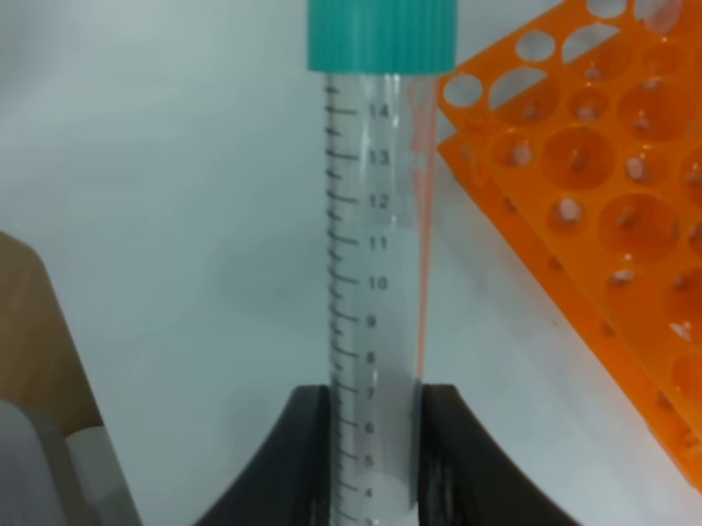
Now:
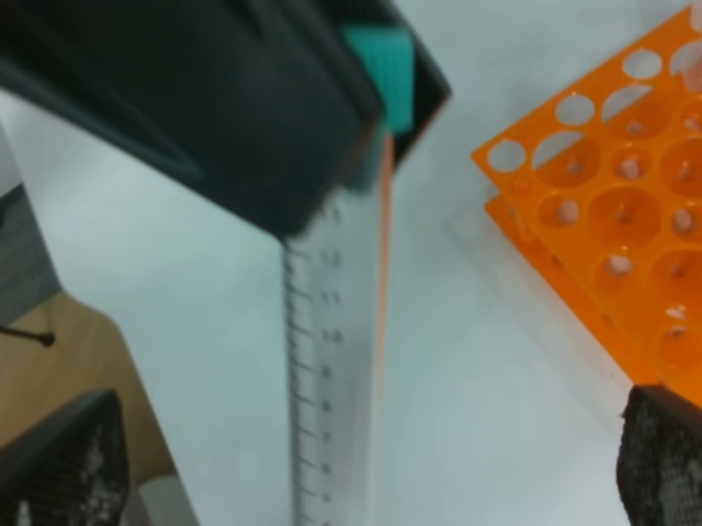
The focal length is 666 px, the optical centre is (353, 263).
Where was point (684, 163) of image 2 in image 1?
[640, 112]
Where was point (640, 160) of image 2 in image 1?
[597, 102]
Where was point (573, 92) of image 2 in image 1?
[535, 28]
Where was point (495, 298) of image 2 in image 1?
[443, 242]
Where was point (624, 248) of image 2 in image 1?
[576, 190]
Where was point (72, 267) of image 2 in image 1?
out of view
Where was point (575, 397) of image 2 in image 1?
[517, 343]
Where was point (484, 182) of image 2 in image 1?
[438, 123]
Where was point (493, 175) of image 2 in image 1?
[448, 111]
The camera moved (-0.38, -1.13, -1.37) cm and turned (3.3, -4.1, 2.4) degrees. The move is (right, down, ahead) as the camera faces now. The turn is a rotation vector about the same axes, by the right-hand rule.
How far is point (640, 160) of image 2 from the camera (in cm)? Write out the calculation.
Same point in image 1: (597, 102)
Lens distortion: small
Corrected for the turn = (597, 102) rotated by (-3.3, 4.1, -2.4) degrees = (643, 127)
Parallax in y = 127 - 160 = -33 px
Pixels from centre = 127 - 263 = -136 px
Depth = (focal length * move down - pixels from centre * move ahead) / parallax = (666 * (-1.13) - (-136) * (-1.37)) / (-33) = (-752.58 - 186.32) / (-33) = -938.9 / (-33) = 28.5 cm
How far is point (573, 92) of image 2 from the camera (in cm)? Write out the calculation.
Same point in image 1: (535, 28)
Lens distortion: small
Corrected for the turn = (535, 28) rotated by (-3.3, 4.1, -2.4) degrees = (574, 57)
Parallax in y = 57 - 92 = -35 px
Pixels from centre = 57 - 263 = -206 px
Depth = (focal length * move down - pixels from centre * move ahead) / parallax = (666 * (-1.13) - (-206) * (-1.37)) / (-35) = (-752.58 - 282.22) / (-35) = -1034.8 / (-35) = 29.6 cm
